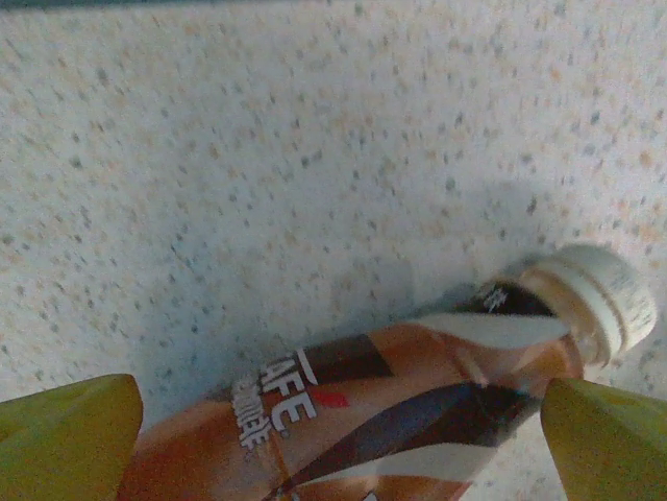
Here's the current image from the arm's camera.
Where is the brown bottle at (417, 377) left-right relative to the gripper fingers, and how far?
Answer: It's 2 centimetres to the right.
